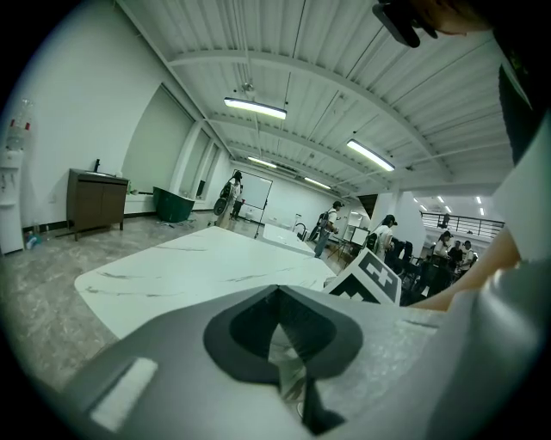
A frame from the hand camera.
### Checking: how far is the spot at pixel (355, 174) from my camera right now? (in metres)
3.669 m

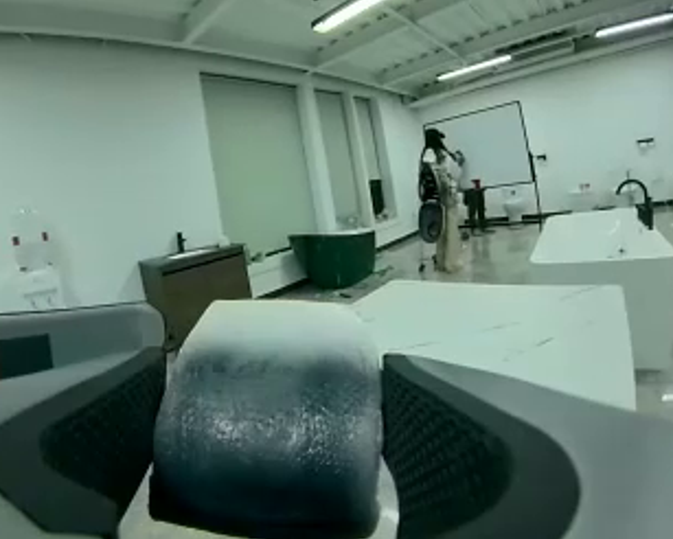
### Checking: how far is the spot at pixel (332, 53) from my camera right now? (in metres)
3.537 m

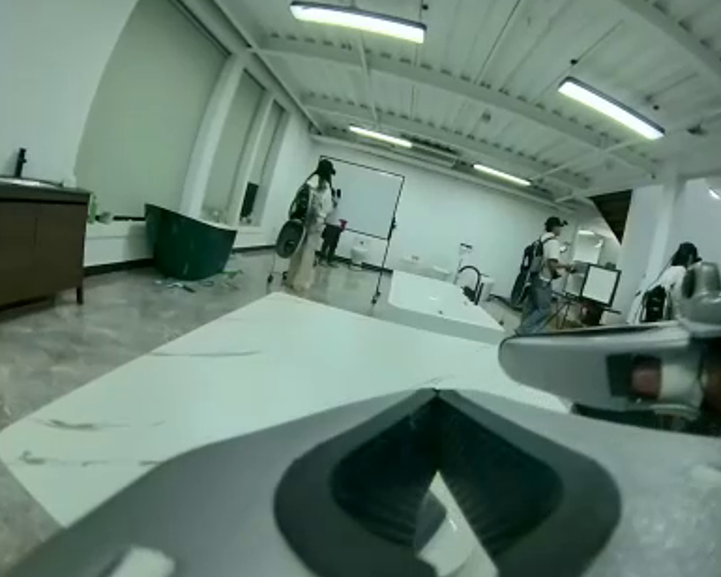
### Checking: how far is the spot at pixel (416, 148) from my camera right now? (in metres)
4.064 m

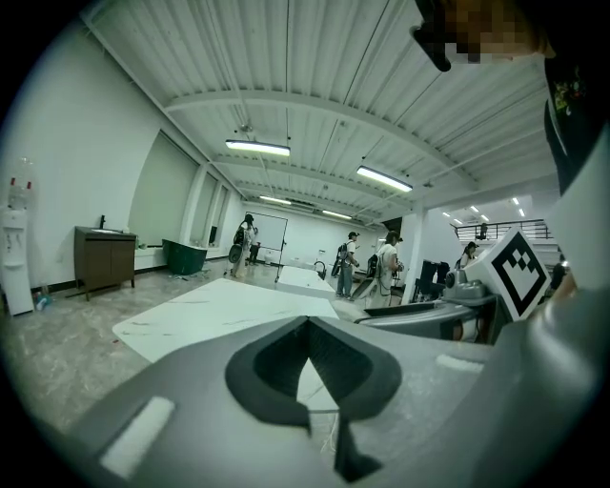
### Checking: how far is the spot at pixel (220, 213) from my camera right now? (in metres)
4.325 m

